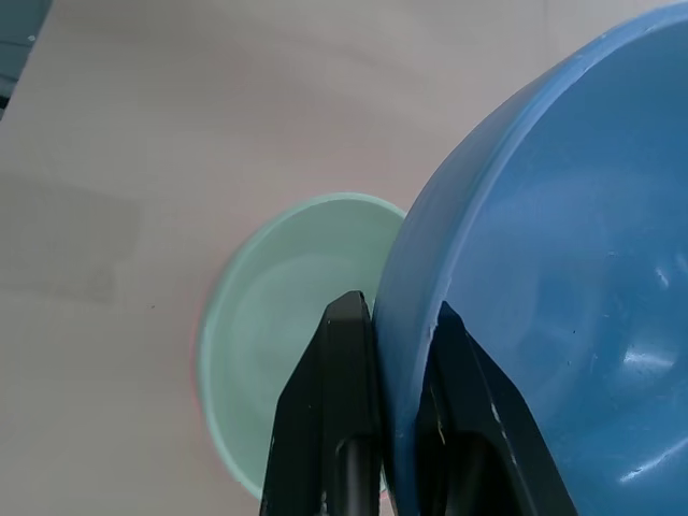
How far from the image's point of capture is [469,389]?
6.2 cm

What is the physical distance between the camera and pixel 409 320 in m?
0.07

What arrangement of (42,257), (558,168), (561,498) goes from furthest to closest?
(42,257), (558,168), (561,498)

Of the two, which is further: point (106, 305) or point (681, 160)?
point (106, 305)

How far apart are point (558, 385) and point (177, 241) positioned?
0.19 m

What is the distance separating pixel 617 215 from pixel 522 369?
5.6cm

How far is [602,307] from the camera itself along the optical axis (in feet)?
0.46

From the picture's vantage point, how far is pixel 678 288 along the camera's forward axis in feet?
0.46

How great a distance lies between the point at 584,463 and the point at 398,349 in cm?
12.0

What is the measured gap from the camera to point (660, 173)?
12.4 centimetres

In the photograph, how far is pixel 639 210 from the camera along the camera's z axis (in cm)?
13.0

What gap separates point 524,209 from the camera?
0.381ft

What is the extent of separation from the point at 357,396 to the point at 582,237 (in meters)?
0.10

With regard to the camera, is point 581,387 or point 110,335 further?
point 110,335

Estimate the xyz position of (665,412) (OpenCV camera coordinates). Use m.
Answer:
(0.113, 0.053, 0.144)

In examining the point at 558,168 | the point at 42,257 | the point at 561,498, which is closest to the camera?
the point at 561,498

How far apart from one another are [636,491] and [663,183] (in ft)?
0.33

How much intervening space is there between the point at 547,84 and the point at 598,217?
84 millimetres

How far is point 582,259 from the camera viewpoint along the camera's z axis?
132mm

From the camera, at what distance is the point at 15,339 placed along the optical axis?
19.0 cm

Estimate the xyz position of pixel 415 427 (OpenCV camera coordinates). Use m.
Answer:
(0.011, 0.025, 0.062)

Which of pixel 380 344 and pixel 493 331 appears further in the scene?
pixel 493 331

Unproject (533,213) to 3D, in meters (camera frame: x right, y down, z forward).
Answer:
(0.055, -0.012, 0.118)
